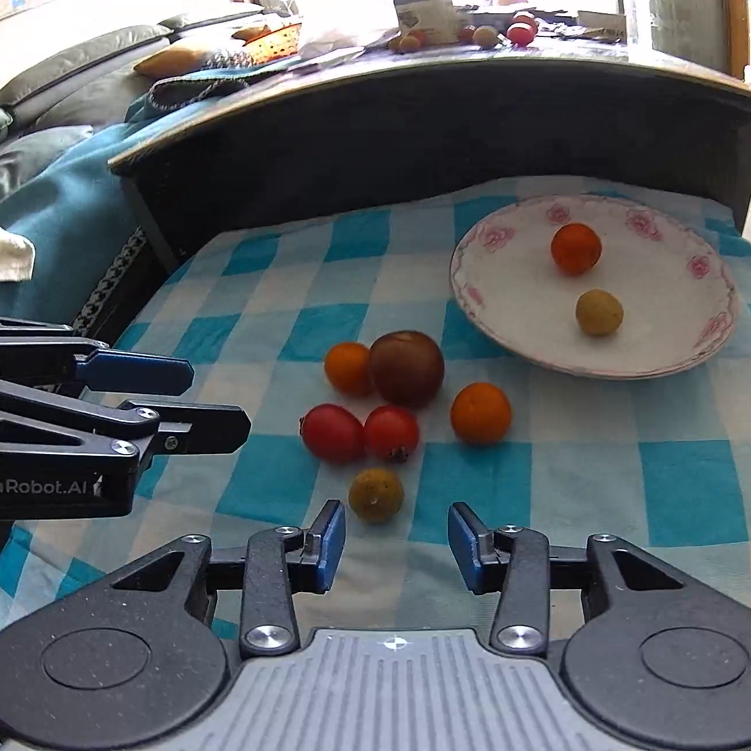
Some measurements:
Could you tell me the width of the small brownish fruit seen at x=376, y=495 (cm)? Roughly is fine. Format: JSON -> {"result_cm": 3}
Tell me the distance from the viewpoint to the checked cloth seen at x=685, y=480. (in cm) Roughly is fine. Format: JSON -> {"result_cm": 17}
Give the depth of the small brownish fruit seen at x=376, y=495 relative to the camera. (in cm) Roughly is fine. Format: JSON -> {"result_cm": 19}
